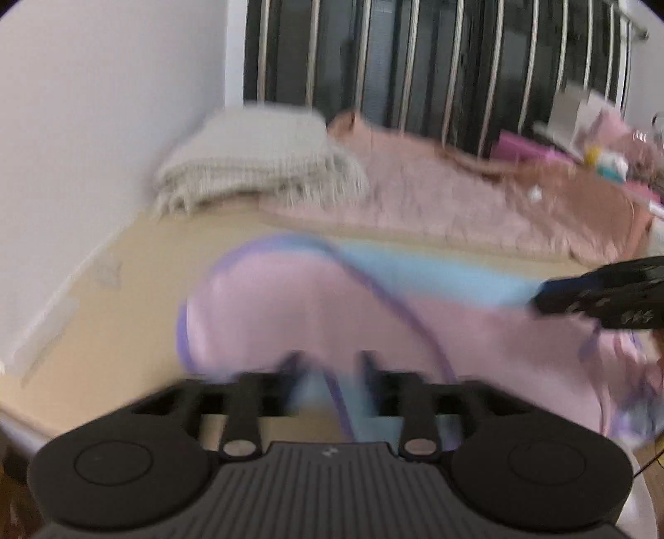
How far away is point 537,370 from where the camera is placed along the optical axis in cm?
22.0

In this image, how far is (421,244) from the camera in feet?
1.29

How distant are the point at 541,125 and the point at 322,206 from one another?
2.792ft

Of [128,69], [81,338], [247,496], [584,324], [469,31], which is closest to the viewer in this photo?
[247,496]

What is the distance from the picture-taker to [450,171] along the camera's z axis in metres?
0.70

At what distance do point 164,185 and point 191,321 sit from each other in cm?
28.3

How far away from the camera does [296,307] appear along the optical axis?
277mm

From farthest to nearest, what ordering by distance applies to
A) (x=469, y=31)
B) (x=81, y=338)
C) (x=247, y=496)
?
(x=469, y=31) → (x=81, y=338) → (x=247, y=496)

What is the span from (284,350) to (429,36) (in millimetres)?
935

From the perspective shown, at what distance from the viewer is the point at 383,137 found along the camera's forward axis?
78.3 centimetres

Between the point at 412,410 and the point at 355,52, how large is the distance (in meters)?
0.90

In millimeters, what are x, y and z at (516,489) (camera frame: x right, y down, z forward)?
(34, 39, 41)

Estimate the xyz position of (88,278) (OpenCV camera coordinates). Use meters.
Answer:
(-0.288, -0.004, 0.288)

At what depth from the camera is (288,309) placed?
10.76 inches

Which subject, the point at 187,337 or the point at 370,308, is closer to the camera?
the point at 187,337

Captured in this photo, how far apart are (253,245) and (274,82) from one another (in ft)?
2.20

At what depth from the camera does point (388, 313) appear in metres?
0.28

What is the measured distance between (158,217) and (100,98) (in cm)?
20.9

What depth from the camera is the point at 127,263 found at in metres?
0.32

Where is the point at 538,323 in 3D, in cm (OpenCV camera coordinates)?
(21.2, 4.2, 26.6)

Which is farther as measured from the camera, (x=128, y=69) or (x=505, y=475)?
(x=128, y=69)

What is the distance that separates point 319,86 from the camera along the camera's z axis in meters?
0.74

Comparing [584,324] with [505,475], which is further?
[584,324]
